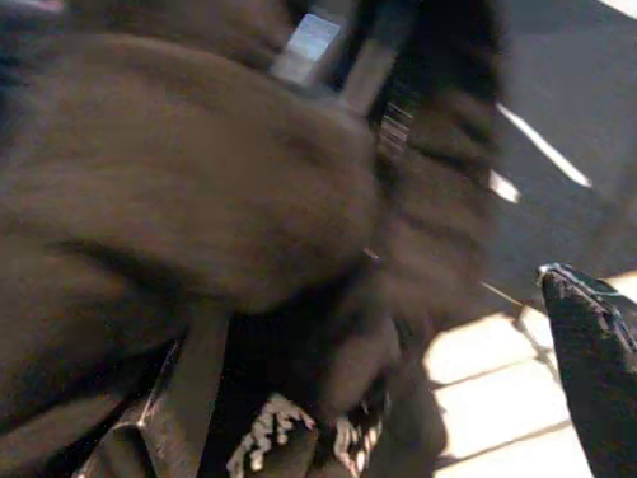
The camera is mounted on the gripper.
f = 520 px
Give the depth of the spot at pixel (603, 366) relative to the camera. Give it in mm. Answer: 81
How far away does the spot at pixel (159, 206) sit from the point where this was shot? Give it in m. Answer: 0.072
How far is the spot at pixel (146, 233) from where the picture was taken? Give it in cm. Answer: 7.2
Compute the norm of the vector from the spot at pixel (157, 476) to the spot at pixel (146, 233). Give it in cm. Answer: 3.3
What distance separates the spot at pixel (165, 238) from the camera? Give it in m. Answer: 0.072
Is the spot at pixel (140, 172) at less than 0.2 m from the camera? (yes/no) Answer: Yes.
